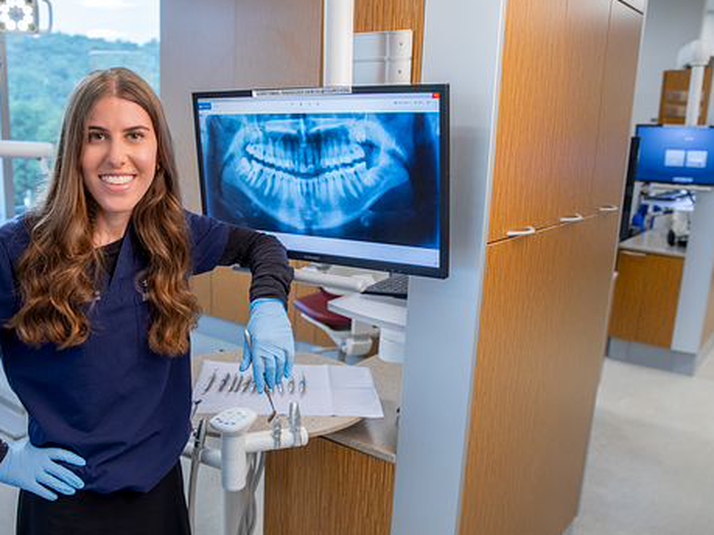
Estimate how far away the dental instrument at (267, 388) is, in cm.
130.4
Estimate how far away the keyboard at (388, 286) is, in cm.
163.2
